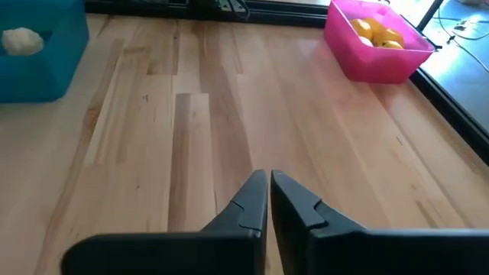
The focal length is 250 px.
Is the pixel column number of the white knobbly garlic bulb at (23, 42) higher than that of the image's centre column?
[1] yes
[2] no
2
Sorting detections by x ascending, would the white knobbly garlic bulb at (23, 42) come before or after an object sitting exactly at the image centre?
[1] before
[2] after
1
